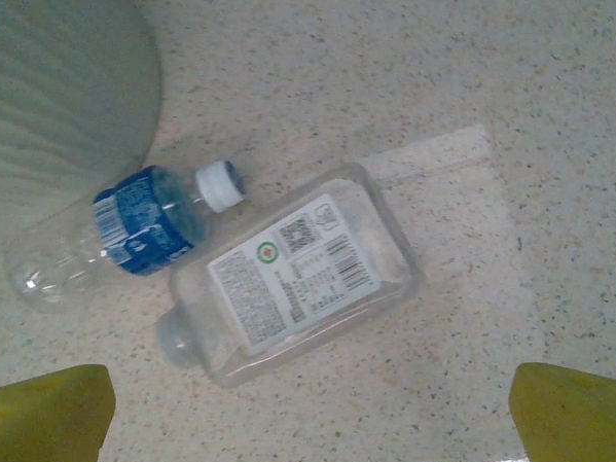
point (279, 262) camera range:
9.0 inches.
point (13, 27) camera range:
7.3 inches.
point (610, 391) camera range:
2.9 inches.
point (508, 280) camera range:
9.8 inches.
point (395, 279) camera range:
8.3 inches.
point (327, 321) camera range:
8.6 inches.
